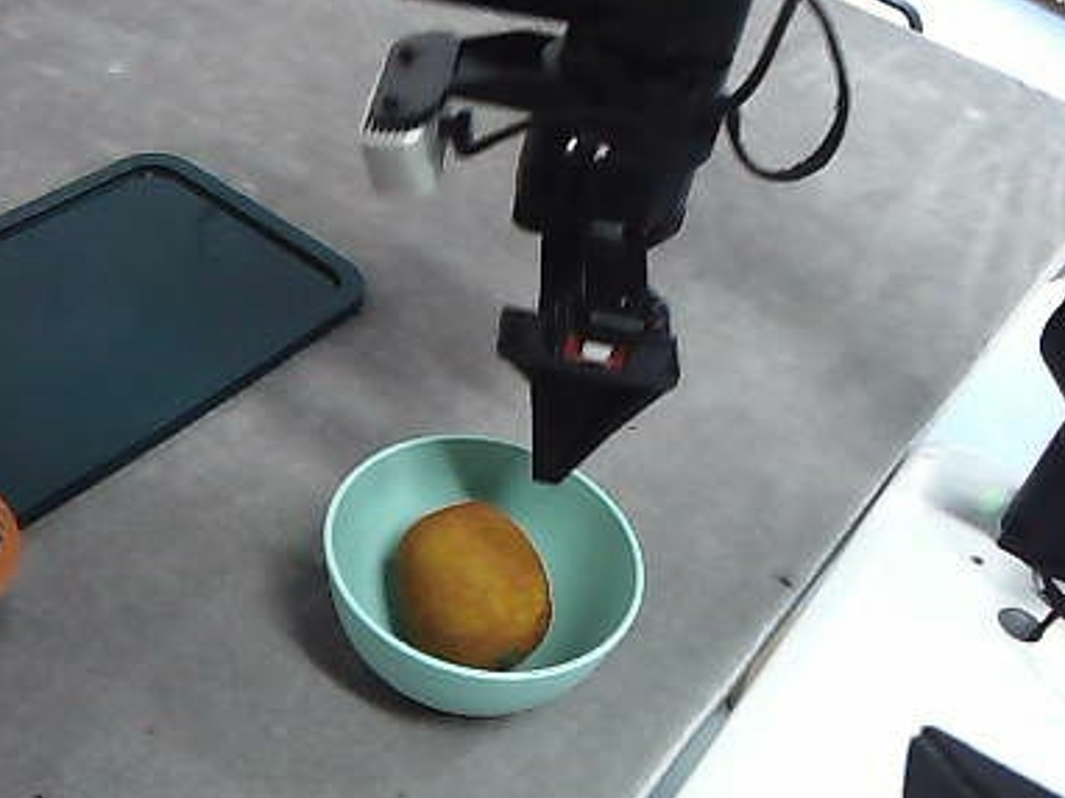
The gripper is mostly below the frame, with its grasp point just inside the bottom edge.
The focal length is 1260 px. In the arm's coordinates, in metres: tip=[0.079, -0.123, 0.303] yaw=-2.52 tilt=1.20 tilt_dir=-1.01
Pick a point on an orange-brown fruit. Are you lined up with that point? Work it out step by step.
Orange-brown fruit: pixel (472, 581)
Where the gripper would land, going straight down: below the image
Offset right in the image: about 0.044 m
Offset up in the image: about 0.247 m
Image right, in the arm's axes = (cos(yaw), sin(yaw)) = (cos(-2.52), sin(-2.52)) = (-0.813, -0.582)
Image up, in the arm's axes = (-sin(yaw), cos(yaw)) = (0.582, -0.813)
Move = offset right * image right + offset up * image up = 0.044 * (-0.813, -0.582) + 0.247 * (0.582, -0.813) = (0.108, -0.226) m
Target = tip + move = (0.079, -0.123) + (0.108, -0.226) = (0.187, -0.349) m
Distance to move = sqrt(0.108^2 + (-0.226)^2) = 0.250 m
Lined up (within 0.02 m)? 0.250 >= 0.02, so no
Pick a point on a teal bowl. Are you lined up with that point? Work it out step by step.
Teal bowl: pixel (366, 620)
Where the gripper would land, going straight down: below the image
Offset right in the image: about 0.006 m
Offset up in the image: about 0.220 m
Image right, in the arm's axes = (cos(yaw), sin(yaw)) = (cos(-2.52), sin(-2.52)) = (-0.813, -0.582)
Image up, in the arm's axes = (-sin(yaw), cos(yaw)) = (0.582, -0.813)
Move = offset right * image right + offset up * image up = 0.006 * (-0.813, -0.582) + 0.220 * (0.582, -0.813) = (0.123, -0.182) m
Target = tip + move = (0.079, -0.123) + (0.123, -0.182) = (0.202, -0.305) m
Distance to move = sqrt(0.123^2 + (-0.182)^2) = 0.220 m
Lined up (within 0.02 m)? 0.220 >= 0.02, so no
